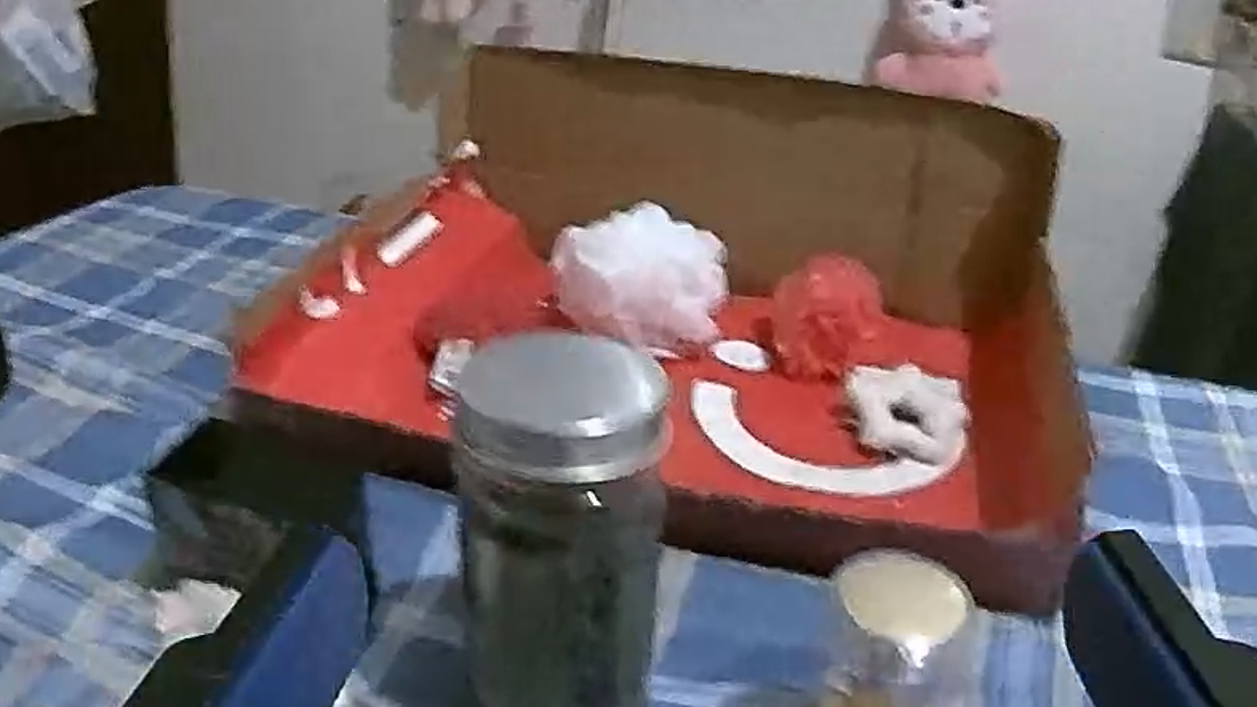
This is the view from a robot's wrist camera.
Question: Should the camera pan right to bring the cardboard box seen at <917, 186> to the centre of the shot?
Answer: yes

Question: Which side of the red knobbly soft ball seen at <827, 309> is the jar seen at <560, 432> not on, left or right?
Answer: right

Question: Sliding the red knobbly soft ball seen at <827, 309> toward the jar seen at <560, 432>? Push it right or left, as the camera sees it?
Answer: left

